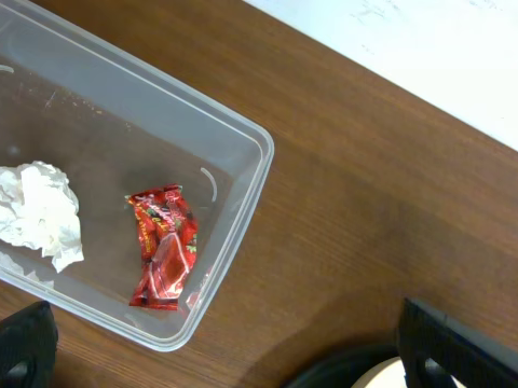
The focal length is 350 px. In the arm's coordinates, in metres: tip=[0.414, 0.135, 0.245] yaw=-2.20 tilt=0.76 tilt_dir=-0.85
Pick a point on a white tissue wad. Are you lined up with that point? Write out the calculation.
White tissue wad: pixel (31, 220)
Spot straight below the gripper: (176, 302)
Error right in the image ≈ -0.126 m
Error up in the image ≈ 0.068 m
Image right, in the arm's axes = (cos(yaw), sin(yaw)) = (cos(-2.20), sin(-2.20)) = (-0.589, -0.808)
Image up, in the arm's axes = (-sin(yaw), cos(yaw)) = (0.808, -0.589)
Move = error right × image right + error up × image up = -0.126 × (-0.589, -0.808) + 0.068 × (0.808, -0.589) = (0.129, 0.062) m
New position = tip + move = (0.414, 0.135) + (0.129, 0.062) = (0.543, 0.197) m
Length of the move = √(0.129² + 0.062²) = 0.143 m
Lined up (within 0.02 m)? 0.143 ≥ 0.02, so no
